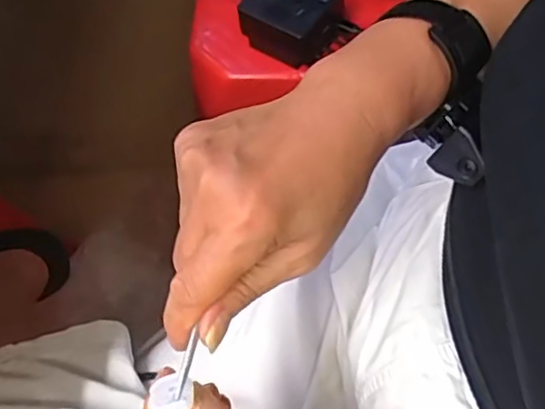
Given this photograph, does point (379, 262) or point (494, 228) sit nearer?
point (494, 228)

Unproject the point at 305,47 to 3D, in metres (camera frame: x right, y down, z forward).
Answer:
(0.031, -0.149, 0.587)

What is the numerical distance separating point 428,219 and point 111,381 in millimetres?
234

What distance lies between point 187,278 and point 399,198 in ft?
0.62

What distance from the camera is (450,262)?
341 mm

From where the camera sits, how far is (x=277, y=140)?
28.0cm

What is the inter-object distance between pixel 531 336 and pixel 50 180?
993 mm

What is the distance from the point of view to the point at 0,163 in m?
1.07

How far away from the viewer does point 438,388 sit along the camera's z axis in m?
0.32

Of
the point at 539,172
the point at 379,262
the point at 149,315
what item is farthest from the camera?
the point at 149,315

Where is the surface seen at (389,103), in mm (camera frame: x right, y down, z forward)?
(56, -49, 298)

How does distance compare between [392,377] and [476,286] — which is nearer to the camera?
[476,286]

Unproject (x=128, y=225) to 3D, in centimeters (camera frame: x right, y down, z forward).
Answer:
(-20.7, 3.0, 91.9)

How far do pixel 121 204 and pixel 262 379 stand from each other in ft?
2.56

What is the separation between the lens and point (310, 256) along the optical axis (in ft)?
0.93

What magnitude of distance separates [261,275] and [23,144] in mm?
909

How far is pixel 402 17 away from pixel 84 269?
67.7 cm

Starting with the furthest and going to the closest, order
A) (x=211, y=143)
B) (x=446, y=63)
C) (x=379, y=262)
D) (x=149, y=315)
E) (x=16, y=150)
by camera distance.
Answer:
1. (x=16, y=150)
2. (x=149, y=315)
3. (x=379, y=262)
4. (x=446, y=63)
5. (x=211, y=143)

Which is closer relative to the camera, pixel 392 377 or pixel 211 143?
pixel 211 143

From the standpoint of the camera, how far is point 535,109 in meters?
0.26

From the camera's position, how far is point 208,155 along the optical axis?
273 millimetres

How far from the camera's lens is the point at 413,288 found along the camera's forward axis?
355 mm

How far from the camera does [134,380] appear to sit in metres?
0.43
